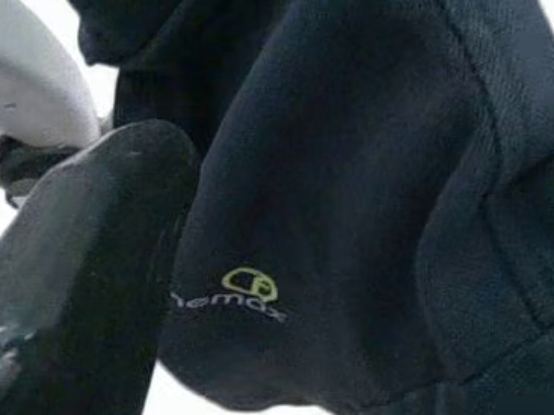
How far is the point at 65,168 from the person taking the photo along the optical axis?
0.258 feet

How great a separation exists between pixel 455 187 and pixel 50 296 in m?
0.059

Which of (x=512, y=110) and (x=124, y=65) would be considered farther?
(x=124, y=65)

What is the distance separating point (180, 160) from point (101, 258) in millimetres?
26

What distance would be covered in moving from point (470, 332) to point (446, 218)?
0.067 ft

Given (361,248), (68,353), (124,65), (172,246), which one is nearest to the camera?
(68,353)

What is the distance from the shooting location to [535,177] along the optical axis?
9.0 centimetres

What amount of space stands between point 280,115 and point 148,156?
0.130 feet

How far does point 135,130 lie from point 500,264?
5.9 cm

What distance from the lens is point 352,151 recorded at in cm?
11.2

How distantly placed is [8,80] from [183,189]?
33.2 cm

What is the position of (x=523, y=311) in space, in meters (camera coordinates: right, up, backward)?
(0.039, -0.017, -0.095)

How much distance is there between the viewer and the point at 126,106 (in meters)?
0.168

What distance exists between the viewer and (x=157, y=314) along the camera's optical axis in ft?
0.258

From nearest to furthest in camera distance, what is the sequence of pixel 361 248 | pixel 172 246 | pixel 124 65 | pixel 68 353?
pixel 68 353 < pixel 172 246 < pixel 361 248 < pixel 124 65

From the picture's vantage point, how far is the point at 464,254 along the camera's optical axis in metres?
0.095

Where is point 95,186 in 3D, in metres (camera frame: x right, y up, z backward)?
(-0.021, 0.003, -0.074)

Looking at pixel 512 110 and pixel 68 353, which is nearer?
pixel 68 353

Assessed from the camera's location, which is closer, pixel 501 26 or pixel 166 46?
pixel 501 26

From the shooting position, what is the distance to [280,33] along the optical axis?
10.8cm

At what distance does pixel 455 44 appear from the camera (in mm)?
84

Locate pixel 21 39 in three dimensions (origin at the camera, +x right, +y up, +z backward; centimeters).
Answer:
(-15.1, 10.1, -37.7)

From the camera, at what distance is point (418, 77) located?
3.60 inches
